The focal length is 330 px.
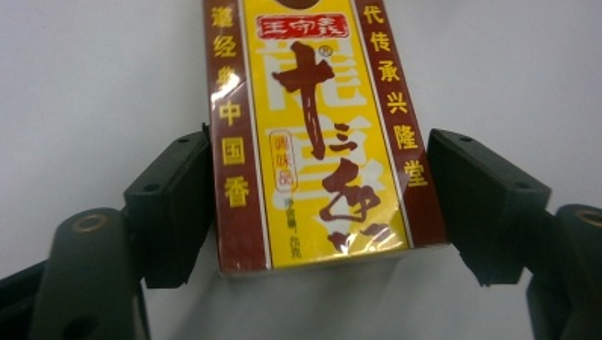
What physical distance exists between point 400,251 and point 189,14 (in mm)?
112

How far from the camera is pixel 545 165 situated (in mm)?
123

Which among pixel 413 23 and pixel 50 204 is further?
pixel 413 23

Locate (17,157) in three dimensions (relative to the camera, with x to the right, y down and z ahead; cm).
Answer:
(-8.6, -0.4, 9.8)

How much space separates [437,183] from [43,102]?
12.4 centimetres

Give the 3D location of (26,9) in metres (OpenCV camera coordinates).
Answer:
(-0.097, -0.057, 0.115)

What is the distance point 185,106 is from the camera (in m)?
0.11

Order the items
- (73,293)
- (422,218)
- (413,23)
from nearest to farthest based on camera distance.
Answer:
1. (73,293)
2. (422,218)
3. (413,23)

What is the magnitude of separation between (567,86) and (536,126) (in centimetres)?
2.8

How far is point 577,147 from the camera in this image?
12.8 cm

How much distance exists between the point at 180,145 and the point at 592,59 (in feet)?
0.58

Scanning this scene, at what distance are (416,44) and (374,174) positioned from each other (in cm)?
7.7

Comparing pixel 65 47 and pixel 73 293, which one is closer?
pixel 73 293

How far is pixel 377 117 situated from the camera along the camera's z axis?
8.9cm

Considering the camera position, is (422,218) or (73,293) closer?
(73,293)

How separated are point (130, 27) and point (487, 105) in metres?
0.14

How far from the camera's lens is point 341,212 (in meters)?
0.08

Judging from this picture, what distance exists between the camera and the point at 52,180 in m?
0.10

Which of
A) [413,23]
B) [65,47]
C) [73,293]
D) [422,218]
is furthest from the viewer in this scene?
[413,23]

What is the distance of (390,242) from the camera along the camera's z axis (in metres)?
0.08

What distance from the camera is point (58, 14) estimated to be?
0.12 metres

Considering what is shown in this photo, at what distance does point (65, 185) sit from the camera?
97 millimetres

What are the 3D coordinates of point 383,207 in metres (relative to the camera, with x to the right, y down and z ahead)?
(0.021, 0.010, 0.083)
